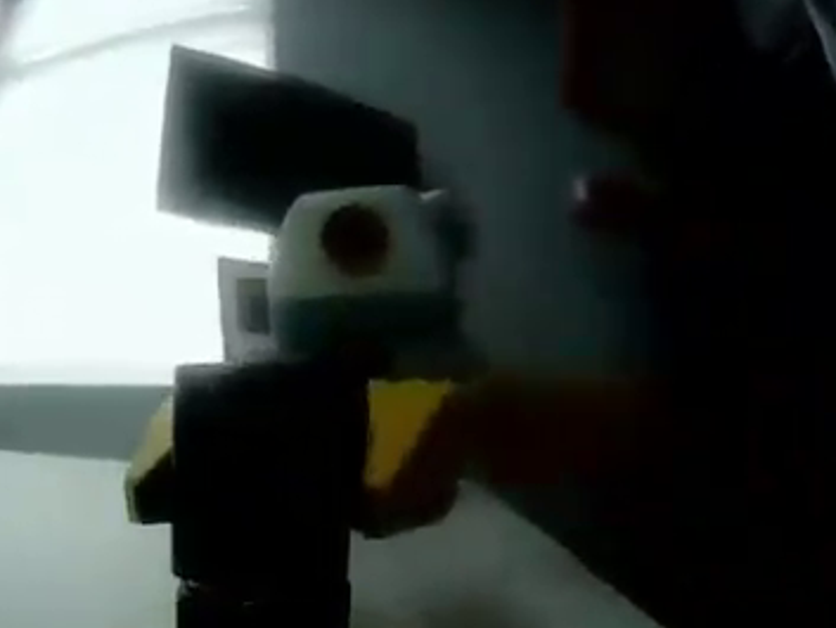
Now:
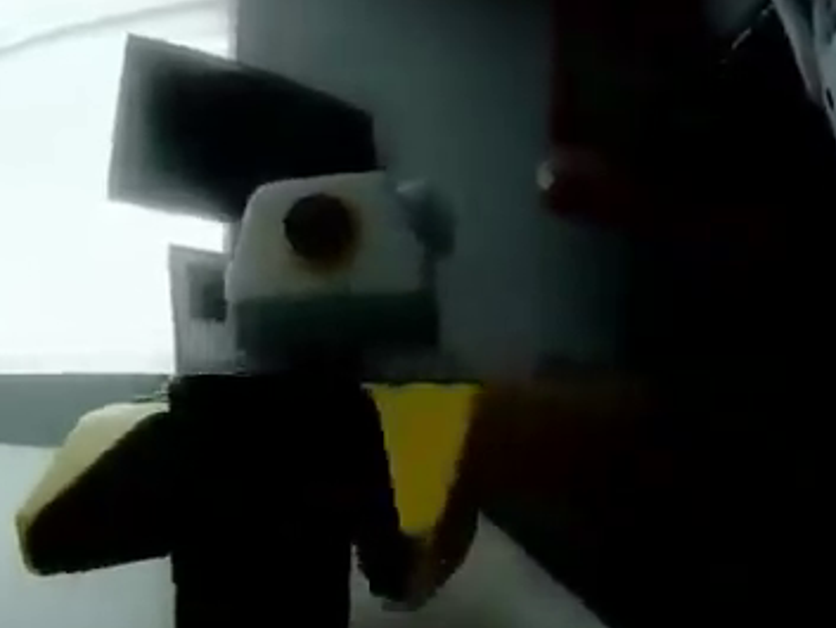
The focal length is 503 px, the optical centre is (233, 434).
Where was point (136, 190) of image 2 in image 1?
[183, 202]
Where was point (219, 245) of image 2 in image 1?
[265, 256]
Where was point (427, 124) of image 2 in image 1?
[468, 134]
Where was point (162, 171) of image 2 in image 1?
[209, 183]
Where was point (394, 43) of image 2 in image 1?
[432, 53]
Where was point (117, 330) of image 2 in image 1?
[165, 341]
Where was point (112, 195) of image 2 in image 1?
[160, 207]
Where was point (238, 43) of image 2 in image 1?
[276, 54]
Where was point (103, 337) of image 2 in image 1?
[149, 349]
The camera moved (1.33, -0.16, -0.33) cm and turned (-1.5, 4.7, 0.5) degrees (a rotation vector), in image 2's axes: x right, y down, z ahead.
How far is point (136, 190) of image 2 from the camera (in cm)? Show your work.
In image 1: (183, 202)
Lens distortion: too large to triangulate
Estimated depth ≈ 80.6 cm
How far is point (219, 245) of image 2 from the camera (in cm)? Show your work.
In image 1: (265, 256)
Lens distortion: too large to triangulate
Estimated depth ≈ 118.8 cm
